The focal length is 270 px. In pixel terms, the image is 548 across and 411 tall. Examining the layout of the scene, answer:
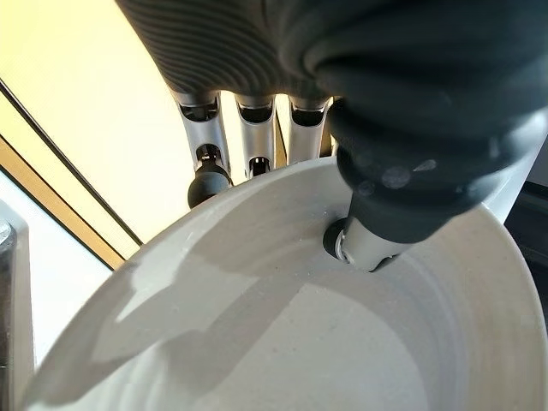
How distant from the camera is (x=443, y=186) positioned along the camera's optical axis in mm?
66

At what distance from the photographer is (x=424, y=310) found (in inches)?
5.93

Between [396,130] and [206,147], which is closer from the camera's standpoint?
[396,130]

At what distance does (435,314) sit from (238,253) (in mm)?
124

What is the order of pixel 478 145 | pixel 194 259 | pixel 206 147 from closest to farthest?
pixel 478 145
pixel 194 259
pixel 206 147

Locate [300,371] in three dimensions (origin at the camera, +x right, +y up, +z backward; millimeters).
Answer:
(10, -70, -126)

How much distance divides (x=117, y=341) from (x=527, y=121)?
11.8 cm

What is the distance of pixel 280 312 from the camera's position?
0.125 metres

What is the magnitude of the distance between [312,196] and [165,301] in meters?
0.063

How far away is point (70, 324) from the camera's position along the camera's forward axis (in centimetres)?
7.2

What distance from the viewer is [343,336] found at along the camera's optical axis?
0.136 meters

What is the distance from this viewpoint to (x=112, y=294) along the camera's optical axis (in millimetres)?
76

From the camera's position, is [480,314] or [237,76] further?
[480,314]

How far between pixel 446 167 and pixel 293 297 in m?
0.088

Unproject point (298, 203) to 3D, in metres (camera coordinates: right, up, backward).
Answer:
(0.007, 0.007, -0.101)

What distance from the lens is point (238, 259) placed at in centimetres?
10.1

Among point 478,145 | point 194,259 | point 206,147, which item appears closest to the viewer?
point 478,145

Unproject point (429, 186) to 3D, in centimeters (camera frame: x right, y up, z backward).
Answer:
(3.7, 0.9, -6.7)

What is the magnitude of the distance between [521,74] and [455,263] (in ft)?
0.407

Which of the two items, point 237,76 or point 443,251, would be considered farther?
point 443,251

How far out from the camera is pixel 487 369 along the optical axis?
0.505 ft

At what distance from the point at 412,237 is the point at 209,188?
0.270ft

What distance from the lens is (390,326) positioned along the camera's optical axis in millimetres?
146
